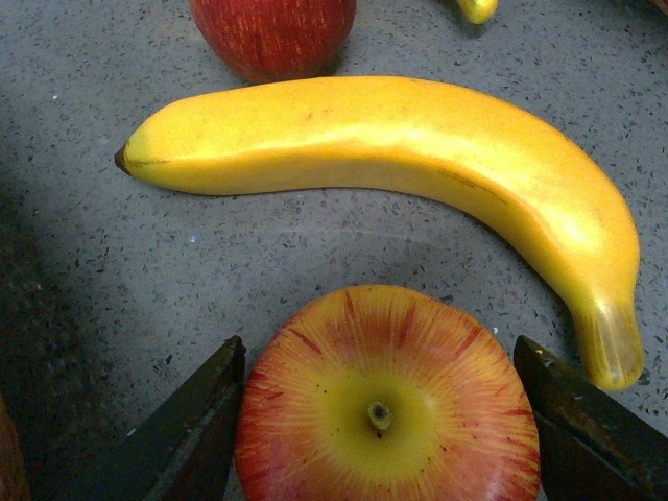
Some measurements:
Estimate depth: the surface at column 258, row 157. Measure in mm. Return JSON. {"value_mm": 143}
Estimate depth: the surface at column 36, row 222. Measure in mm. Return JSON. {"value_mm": 166}
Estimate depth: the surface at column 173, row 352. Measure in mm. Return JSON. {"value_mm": 145}
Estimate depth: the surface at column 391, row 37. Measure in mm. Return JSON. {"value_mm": 202}
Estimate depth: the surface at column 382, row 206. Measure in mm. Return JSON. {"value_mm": 165}
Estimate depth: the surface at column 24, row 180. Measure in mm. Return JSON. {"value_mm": 175}
